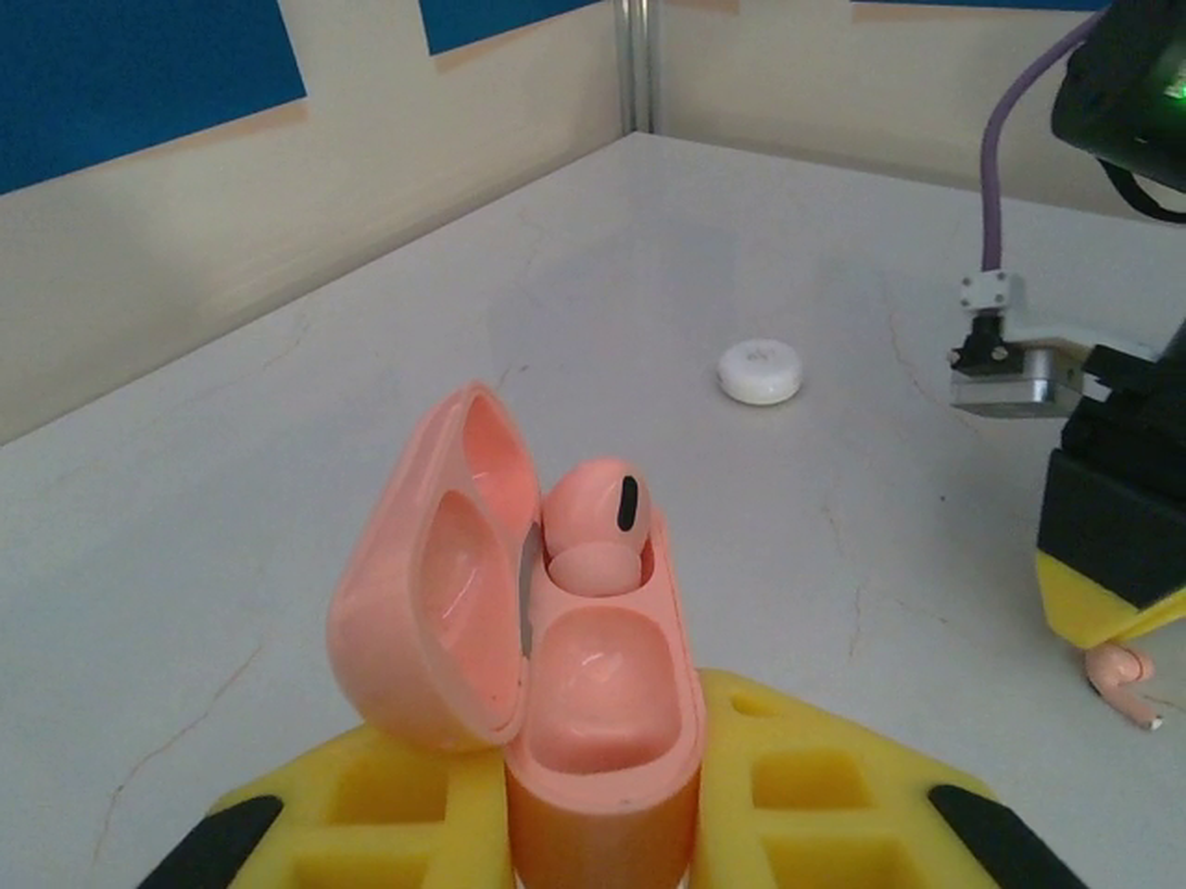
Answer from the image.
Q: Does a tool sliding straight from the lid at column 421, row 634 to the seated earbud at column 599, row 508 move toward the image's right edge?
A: Yes.
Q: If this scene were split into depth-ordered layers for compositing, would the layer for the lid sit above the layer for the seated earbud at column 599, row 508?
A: Yes.
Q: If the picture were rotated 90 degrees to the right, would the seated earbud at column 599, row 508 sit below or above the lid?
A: Below.
